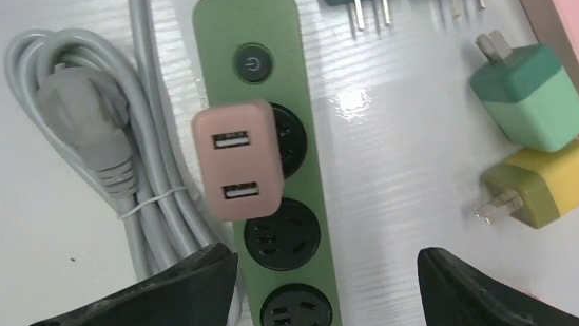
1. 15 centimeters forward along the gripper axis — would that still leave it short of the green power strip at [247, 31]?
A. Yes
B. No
B
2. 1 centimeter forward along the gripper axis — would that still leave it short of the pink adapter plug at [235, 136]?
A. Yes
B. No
A
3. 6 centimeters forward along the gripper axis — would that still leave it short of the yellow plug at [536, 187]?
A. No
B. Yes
A
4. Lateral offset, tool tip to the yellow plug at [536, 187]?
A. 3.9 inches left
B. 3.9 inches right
B
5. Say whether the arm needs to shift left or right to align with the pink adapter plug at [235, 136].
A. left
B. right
A
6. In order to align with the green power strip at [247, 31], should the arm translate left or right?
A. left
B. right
A
